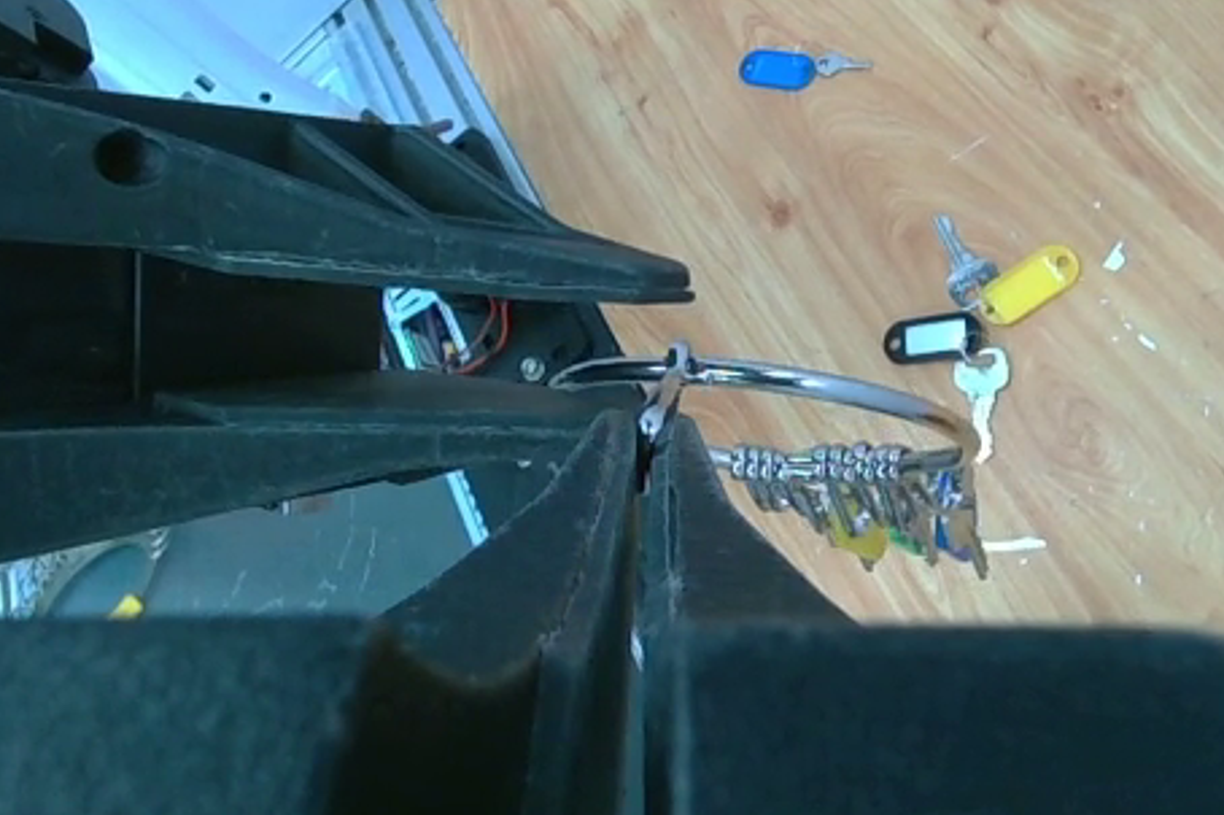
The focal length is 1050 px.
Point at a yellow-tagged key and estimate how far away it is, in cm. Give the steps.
Pixel: (1044, 271)
Edge pixels: (985, 314), (1074, 254)
Apparent size = sqrt((1074 - 985)^2 + (314 - 254)^2) = 107 px
Actual size ≈ 4.9 cm
Depth = focal length * actual size / apparent size = 1050 * 4.9 / 107 = 48.1 cm
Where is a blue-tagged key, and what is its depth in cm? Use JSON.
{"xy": [775, 68], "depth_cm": 59.7}
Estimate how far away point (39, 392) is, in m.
0.16
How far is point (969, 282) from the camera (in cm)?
50.1
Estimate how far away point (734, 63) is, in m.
0.62
